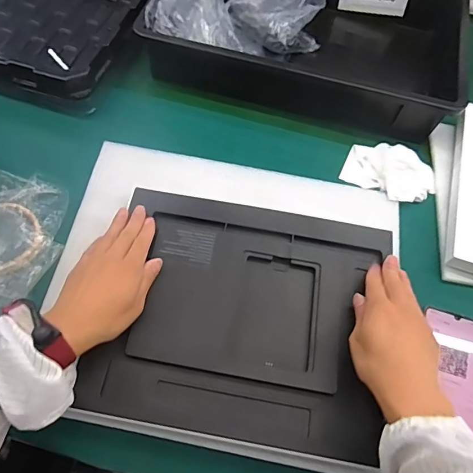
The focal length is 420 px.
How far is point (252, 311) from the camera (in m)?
0.408
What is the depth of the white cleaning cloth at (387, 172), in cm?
54.0
